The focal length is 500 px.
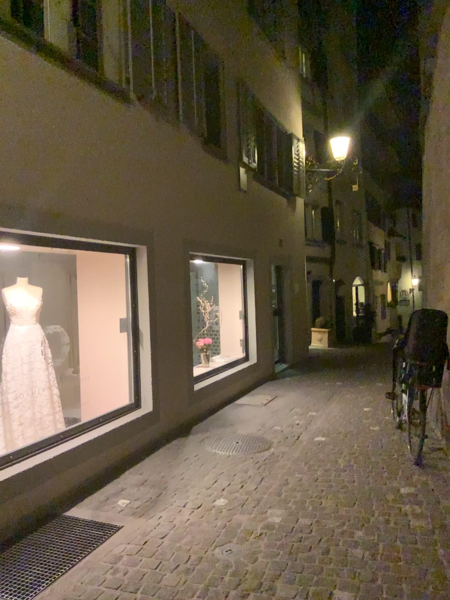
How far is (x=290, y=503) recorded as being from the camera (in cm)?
358

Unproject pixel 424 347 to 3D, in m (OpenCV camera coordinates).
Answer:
(1.66, 0.44, 4.14)

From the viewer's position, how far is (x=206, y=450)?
486cm

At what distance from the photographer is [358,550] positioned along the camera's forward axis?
2906 mm

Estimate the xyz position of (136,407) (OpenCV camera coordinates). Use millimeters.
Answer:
(-875, 1137, 4965)

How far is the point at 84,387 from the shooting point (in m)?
4.57

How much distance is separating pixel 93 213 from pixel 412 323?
2.87m

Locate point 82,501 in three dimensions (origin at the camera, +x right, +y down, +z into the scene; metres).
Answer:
(-1.07, 1.57, 3.77)

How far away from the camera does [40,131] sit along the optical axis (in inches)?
146

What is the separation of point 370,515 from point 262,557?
0.85 meters

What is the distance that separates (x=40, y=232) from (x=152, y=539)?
2.28 metres

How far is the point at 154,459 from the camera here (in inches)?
181

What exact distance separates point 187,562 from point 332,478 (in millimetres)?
1530

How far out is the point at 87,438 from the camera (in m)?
4.18

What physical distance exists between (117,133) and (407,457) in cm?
388

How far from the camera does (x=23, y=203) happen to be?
355cm

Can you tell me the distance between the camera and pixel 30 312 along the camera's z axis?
15.4 feet

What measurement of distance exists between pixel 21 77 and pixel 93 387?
2.65 m
